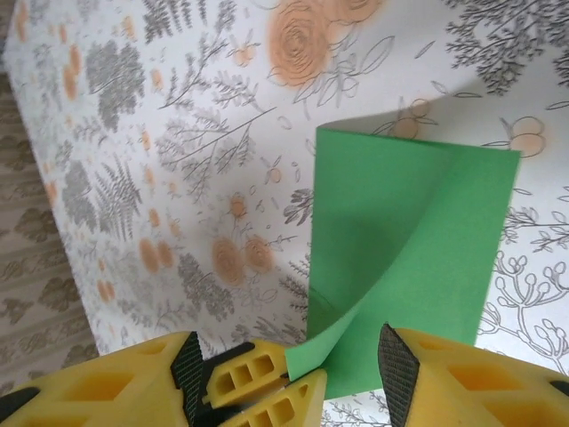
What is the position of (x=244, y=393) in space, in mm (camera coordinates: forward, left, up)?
(187, 23, -98)

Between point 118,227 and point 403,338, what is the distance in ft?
1.37

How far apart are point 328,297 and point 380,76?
12.9cm

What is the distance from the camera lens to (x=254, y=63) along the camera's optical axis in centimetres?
21.1

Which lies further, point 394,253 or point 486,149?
point 394,253

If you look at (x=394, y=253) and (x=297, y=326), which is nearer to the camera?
(x=394, y=253)

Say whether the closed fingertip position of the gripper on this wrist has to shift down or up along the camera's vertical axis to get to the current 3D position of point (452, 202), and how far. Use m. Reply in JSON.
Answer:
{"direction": "up", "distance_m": 0.040}

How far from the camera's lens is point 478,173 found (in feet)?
0.46

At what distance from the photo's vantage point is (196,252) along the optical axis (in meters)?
0.31

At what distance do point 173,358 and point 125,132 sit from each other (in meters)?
0.33

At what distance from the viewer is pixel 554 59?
11.8 centimetres

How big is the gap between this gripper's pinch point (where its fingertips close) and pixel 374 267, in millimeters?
103

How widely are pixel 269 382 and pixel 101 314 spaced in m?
0.49

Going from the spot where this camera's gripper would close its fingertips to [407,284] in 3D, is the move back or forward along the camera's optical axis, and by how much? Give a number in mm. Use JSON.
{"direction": "forward", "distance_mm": 80}

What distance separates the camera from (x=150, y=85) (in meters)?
0.30

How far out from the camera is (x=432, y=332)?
172 mm

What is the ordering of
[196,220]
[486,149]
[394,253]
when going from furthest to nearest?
[196,220] > [394,253] > [486,149]

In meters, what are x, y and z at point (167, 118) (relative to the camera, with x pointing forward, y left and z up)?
(0.291, 0.101, 0.079)

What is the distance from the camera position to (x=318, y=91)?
185mm

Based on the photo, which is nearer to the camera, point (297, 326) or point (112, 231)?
point (297, 326)

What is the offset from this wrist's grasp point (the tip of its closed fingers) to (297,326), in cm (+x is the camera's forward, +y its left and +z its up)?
(15.0, -0.6, -4.4)

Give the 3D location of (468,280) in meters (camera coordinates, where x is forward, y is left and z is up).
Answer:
(0.155, -0.082, -0.030)

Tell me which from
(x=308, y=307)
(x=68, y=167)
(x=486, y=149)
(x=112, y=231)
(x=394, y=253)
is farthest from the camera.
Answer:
(x=68, y=167)

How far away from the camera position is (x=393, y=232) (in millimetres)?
172

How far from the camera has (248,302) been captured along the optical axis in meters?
0.28

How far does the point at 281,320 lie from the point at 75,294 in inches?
23.87

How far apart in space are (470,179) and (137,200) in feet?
1.07
